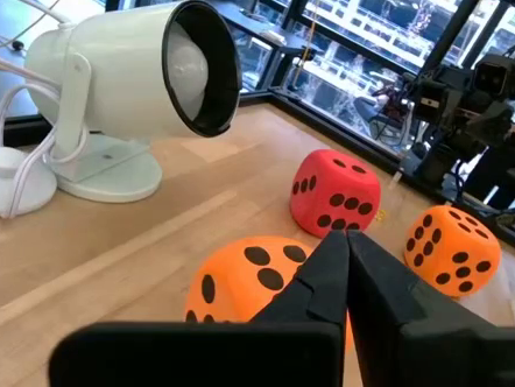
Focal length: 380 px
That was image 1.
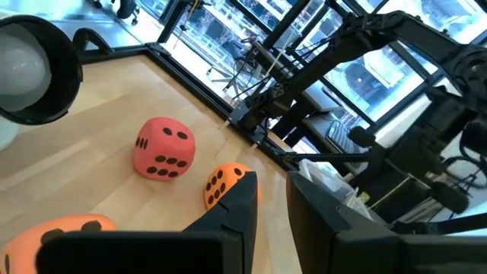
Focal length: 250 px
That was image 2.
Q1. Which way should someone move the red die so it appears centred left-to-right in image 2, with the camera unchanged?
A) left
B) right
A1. B) right

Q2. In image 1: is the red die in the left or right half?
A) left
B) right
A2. B) right

